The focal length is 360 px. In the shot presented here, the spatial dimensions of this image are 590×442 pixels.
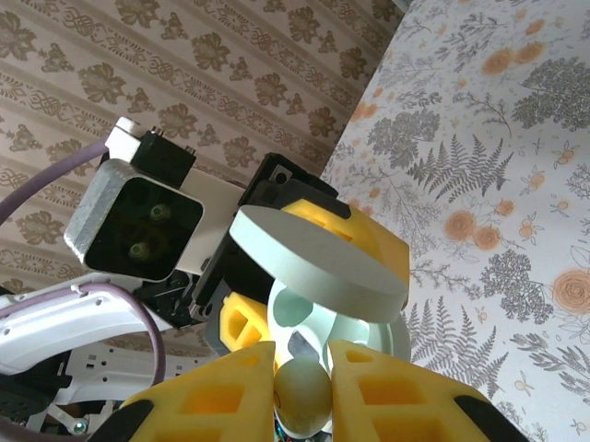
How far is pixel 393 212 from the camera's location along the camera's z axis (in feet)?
1.82

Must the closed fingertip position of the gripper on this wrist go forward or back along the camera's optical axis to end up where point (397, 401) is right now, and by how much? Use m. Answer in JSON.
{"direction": "back", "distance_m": 0.022}

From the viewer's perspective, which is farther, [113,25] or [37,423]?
[113,25]

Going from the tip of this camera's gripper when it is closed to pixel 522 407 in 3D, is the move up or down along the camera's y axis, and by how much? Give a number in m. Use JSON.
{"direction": "down", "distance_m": 0.140}

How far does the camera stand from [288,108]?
758 millimetres

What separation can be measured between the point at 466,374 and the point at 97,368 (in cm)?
41.4

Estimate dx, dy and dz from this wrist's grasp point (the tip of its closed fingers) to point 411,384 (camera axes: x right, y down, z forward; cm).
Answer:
(2.1, -0.4, -2.4)

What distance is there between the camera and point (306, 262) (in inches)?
3.11

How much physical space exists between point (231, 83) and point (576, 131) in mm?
556

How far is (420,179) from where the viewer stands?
532 millimetres

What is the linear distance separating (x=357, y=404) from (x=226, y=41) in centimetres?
72.0

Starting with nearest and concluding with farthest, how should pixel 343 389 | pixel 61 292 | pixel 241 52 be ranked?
pixel 343 389, pixel 61 292, pixel 241 52

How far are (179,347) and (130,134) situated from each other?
0.79 m

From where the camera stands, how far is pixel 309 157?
81.5cm

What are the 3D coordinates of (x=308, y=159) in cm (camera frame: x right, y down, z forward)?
(2.4, -13.8, 81.6)

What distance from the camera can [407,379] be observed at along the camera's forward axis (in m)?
0.07

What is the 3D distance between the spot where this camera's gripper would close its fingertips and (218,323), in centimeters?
7.3

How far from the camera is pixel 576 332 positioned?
320 millimetres

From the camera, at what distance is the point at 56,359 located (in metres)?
0.38

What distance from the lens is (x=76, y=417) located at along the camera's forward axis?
0.41 metres

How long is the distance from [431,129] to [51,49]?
61.1cm

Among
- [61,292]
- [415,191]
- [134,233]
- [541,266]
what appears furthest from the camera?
[415,191]

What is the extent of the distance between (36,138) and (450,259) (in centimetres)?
67.2

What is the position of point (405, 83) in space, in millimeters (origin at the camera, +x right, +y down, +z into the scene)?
(191, -245, 637)

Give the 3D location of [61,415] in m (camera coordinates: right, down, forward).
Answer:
(-0.267, 0.221, 0.402)

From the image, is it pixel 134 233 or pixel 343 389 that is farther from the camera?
pixel 134 233

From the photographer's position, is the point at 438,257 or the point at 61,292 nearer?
the point at 61,292
